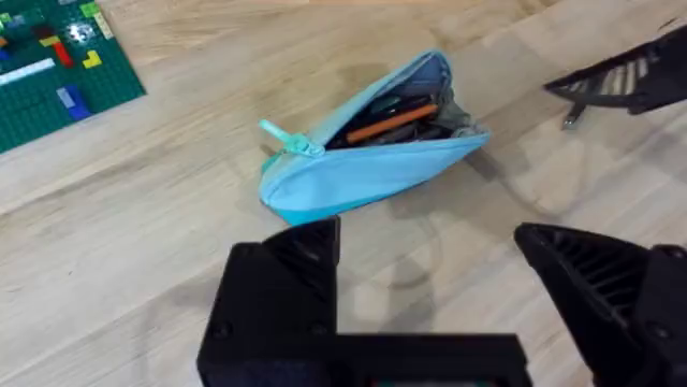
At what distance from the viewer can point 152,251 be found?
377mm

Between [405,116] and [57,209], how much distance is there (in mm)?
356

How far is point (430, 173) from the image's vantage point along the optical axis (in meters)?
0.387

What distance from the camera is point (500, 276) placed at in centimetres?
43.4

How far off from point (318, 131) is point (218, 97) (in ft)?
0.498

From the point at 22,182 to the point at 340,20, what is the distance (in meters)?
0.382

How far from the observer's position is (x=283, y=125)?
0.434 meters

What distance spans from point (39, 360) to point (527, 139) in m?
0.559

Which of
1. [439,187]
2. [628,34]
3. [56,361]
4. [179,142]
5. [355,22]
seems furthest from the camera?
[628,34]

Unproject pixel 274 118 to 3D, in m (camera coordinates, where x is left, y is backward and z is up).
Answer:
(0.074, -0.434, 0.088)

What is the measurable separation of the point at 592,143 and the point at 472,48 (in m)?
0.196

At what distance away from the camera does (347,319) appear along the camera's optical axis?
39.2 centimetres

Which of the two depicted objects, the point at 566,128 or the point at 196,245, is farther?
the point at 566,128

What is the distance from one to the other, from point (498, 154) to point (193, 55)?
374 millimetres

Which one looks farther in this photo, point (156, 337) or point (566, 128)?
point (566, 128)

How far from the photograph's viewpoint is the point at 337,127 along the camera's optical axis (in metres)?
0.334

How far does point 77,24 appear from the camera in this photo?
415mm

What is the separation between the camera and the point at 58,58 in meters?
0.400

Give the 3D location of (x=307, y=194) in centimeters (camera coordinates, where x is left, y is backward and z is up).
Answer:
(3.1, -36.9, 0.3)

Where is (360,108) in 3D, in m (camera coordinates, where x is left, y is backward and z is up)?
(-0.017, -0.345, 0.079)

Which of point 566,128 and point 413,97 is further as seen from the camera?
point 566,128

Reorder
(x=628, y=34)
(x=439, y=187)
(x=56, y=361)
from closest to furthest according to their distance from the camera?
1. (x=56, y=361)
2. (x=439, y=187)
3. (x=628, y=34)

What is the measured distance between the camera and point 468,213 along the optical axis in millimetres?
448
